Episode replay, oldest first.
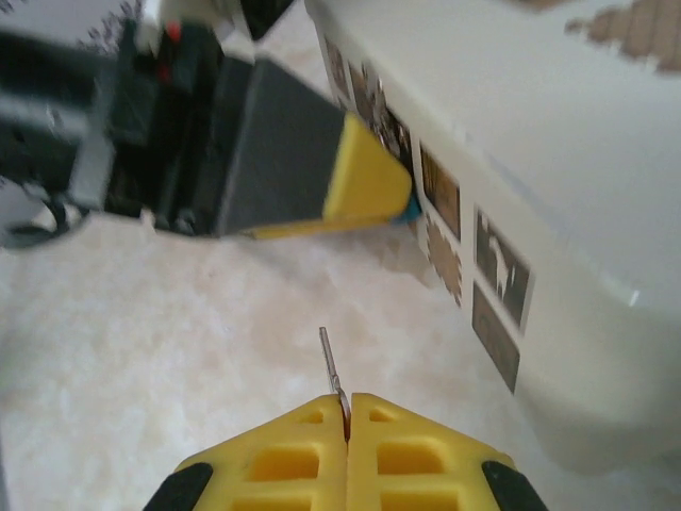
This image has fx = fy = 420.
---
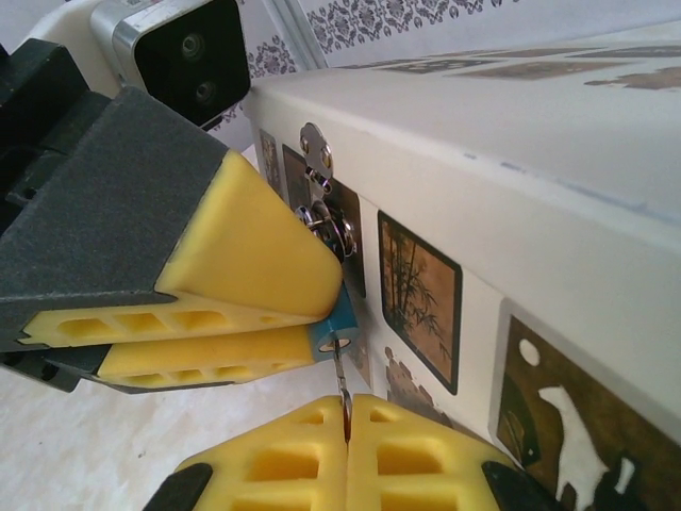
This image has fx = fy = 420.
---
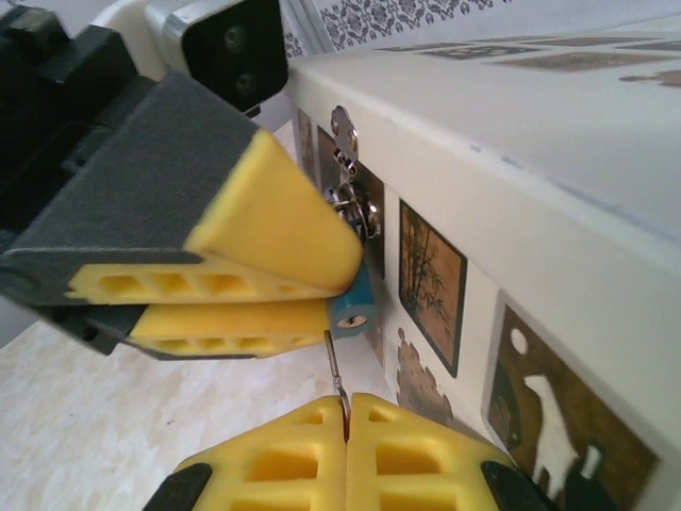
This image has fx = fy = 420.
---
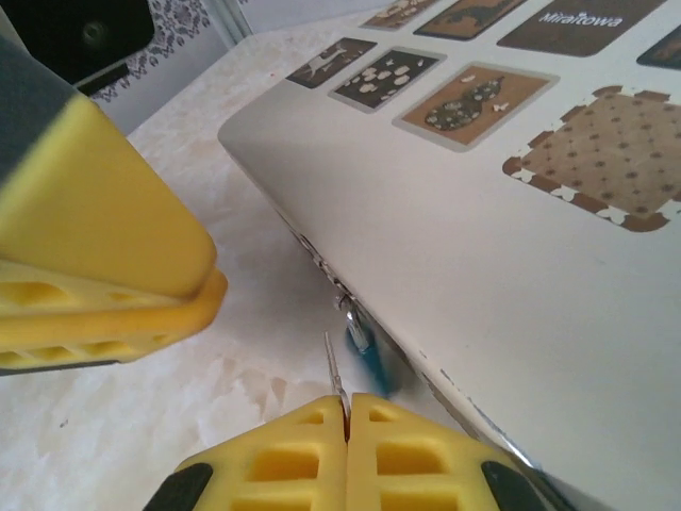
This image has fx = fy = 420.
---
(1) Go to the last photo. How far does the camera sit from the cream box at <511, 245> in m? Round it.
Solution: 0.09 metres
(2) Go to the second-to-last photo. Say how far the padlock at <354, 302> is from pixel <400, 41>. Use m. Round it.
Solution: 0.64 metres
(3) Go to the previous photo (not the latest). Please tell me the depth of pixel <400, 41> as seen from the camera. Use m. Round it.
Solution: 0.64 metres
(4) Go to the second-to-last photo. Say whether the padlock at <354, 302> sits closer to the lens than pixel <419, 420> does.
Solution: no
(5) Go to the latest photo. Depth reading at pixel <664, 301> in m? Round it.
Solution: 0.07 metres
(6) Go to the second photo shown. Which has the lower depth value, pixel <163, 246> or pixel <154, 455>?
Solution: pixel <163, 246>
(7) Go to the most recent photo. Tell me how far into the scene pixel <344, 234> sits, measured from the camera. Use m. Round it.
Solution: 0.11 metres
